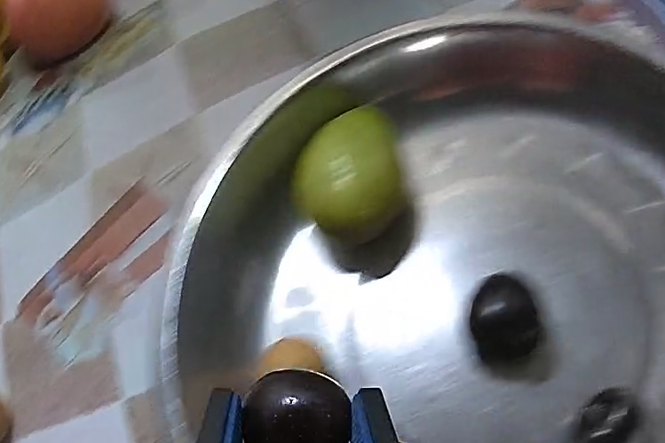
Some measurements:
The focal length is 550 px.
If someone assumed the green oval fruit at pixel <348, 185> was exactly as large as the black knob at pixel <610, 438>, would they underestimate or overestimate the size of the green oval fruit at pixel <348, 185>?
Answer: underestimate
Which one is the better candidate to be covered up by placing the other over it, the green oval fruit at pixel <348, 185> or the black knob?
Answer: the black knob
When shrinking the frame from the left edge only, which survives the crop longest, the black knob or the green oval fruit at pixel <348, 185>?
Answer: the black knob
